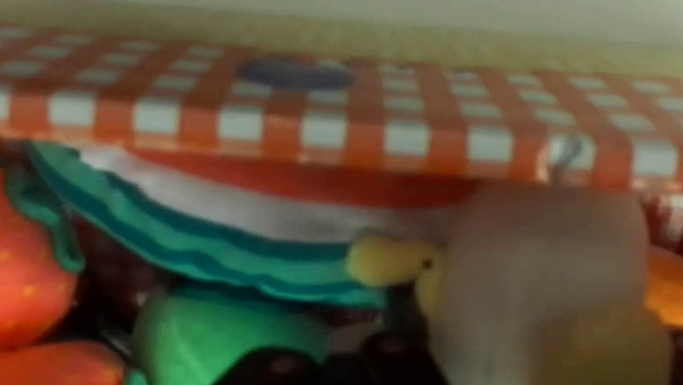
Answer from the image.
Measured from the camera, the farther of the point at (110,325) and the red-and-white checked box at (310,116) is the point at (110,325).
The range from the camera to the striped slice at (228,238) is 0.162 m.
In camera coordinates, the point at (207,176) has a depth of 0.152 m.
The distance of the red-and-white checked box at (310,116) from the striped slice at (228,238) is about 0.074 m.
